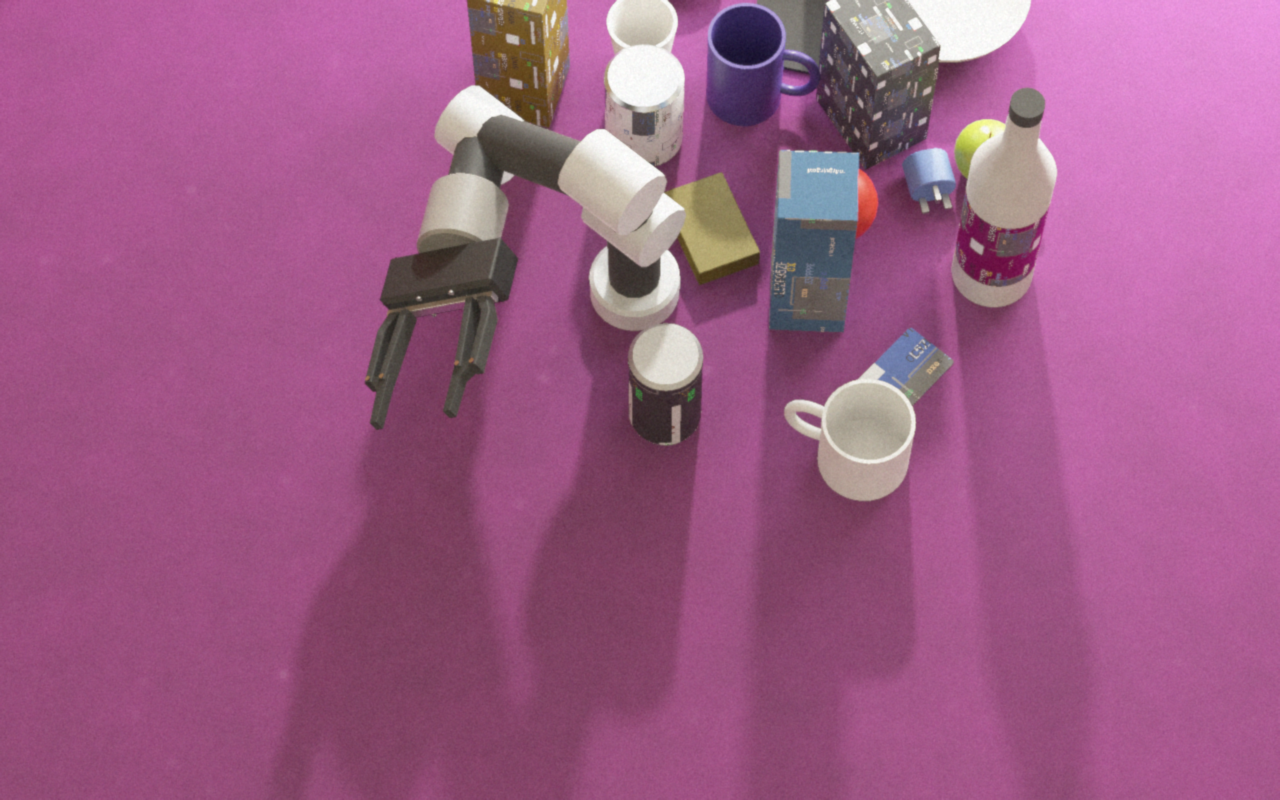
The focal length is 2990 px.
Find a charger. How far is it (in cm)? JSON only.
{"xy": [929, 177], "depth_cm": 280.9}
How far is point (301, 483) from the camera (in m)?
2.714
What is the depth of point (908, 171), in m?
2.823
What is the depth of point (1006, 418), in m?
2.739
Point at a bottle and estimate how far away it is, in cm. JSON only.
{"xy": [1005, 208], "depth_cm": 262.4}
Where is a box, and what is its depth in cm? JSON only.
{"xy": [713, 229], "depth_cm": 279.9}
